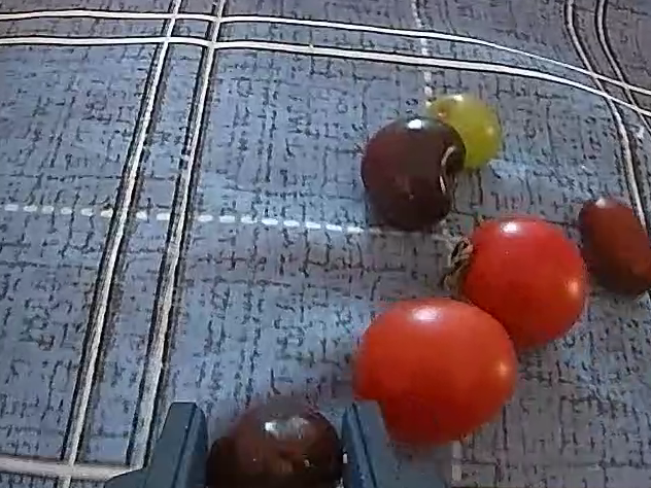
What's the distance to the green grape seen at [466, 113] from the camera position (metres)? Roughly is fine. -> Approximately 0.17 m.
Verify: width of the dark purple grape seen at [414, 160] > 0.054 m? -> Nope.
